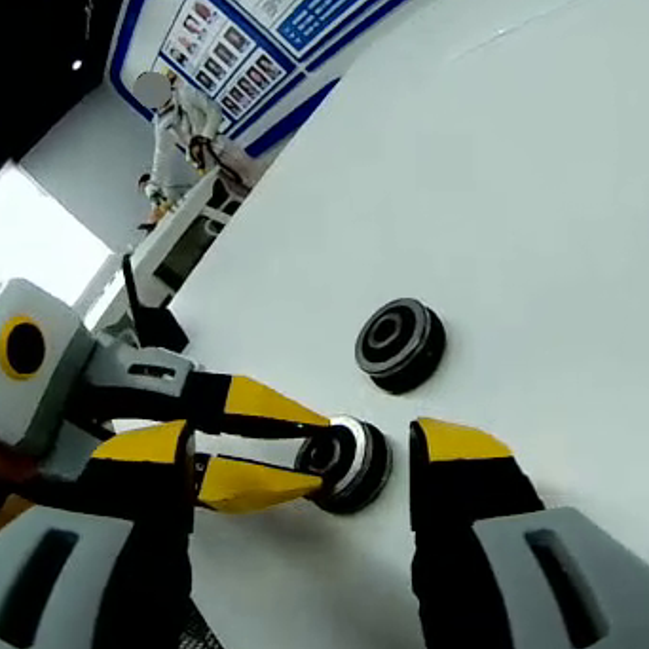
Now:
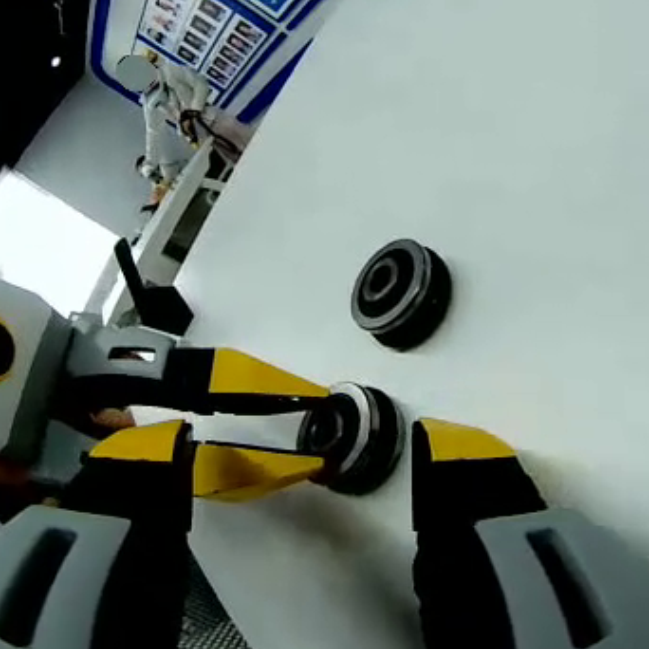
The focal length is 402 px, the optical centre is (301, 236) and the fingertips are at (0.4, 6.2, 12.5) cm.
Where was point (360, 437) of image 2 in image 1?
[355, 462]
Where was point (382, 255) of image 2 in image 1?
[387, 309]
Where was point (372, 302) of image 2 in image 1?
[375, 349]
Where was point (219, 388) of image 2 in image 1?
[233, 409]
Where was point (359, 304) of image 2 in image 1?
[363, 350]
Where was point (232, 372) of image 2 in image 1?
[245, 397]
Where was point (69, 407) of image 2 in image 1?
[82, 411]
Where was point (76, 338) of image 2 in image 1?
[98, 350]
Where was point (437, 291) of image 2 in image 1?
[433, 346]
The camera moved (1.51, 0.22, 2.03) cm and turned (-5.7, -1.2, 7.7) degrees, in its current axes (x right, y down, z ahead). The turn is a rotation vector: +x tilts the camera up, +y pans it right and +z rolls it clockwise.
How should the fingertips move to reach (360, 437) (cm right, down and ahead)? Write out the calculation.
Match in image 1: (355, 462)
Lens distortion: too large to triangulate
Estimated depth ≈ 12.2 cm
Right of the camera ≈ 2.0 cm
Down from the camera ≈ 6.8 cm
Offset = (right, down, depth) − fingertips = (2.0, 6.8, 12.2) − (0.4, 6.2, 12.5) = (1.6, 0.6, -0.3) cm
Would closing now pinch that exact spot? yes
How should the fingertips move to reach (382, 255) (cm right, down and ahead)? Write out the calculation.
Match in image 1: (387, 309)
Lens distortion: too large to triangulate
Estimated depth ≈ 17.0 cm
Right of the camera = (x − centre x) × depth / focal length = (382 − 301) × 17.0 / 402 = 3.4 cm
Down from the camera = (y − centre y) × depth / focal length = (255 − 236) × 17.0 / 402 = 0.8 cm
Offset = (right, down, depth) − fingertips = (3.4, 0.8, 17.0) − (0.4, 6.2, 12.5) = (3.0, -5.4, 4.5) cm
Would closing now pinch that exact spot? no
